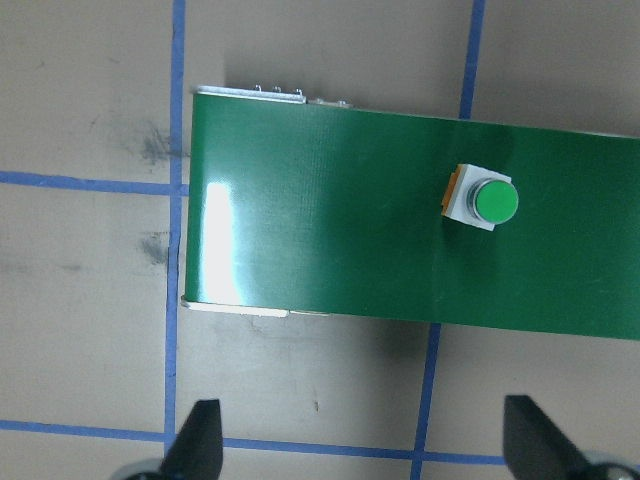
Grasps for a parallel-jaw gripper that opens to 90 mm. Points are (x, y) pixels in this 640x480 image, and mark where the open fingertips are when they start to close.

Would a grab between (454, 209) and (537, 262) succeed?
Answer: No

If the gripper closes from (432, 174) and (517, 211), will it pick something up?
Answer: Yes

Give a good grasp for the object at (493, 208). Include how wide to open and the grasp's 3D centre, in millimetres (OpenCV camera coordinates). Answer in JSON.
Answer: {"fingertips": [[429, 177], [515, 219]], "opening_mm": 69, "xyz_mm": [104, -27, 326]}

